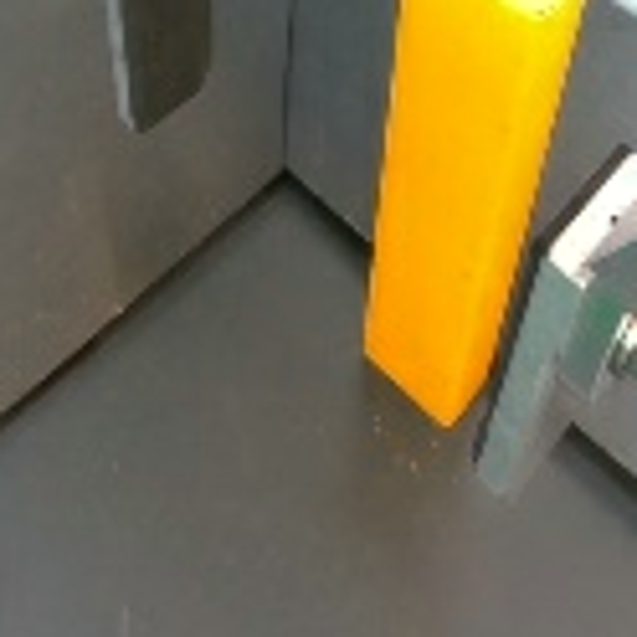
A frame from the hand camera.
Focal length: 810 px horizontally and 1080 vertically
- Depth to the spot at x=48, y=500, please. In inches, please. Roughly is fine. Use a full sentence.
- The distance from the camera to the spot at x=48, y=500 is 13 in.
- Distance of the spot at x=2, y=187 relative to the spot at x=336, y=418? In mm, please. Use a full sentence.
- distance from the spot at x=336, y=418 to the spot at x=2, y=187 is roughly 159 mm
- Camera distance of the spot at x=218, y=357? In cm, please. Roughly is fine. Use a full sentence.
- The distance between the lens and the spot at x=218, y=357 is 36 cm.
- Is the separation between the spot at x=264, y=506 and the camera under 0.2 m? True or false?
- false
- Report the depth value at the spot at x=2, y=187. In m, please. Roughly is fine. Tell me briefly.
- The spot at x=2, y=187 sits 0.33 m from the camera.
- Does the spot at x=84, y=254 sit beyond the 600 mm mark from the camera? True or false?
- false
